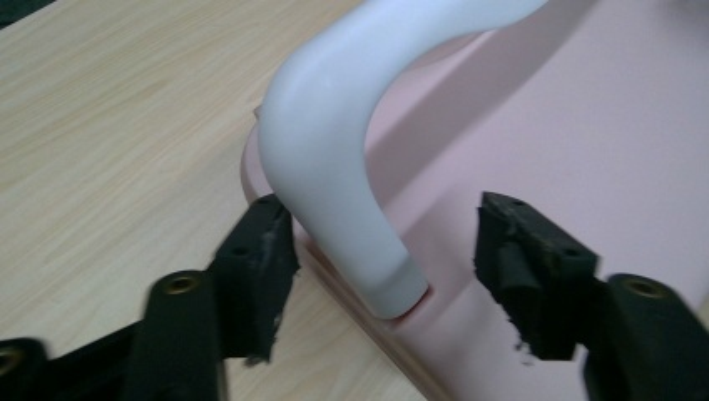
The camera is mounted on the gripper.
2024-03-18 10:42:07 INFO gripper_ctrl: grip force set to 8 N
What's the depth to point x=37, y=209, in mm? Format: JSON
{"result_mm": 247}

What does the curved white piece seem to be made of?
Smooth plastic

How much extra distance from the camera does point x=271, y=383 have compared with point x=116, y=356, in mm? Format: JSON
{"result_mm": 170}

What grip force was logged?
8 N

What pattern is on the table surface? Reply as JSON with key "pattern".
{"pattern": "wood grain"}

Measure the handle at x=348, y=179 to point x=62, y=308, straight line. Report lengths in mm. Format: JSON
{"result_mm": 251}

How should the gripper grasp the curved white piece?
Close the jaws on either side of the curved piece and grip it firmly.

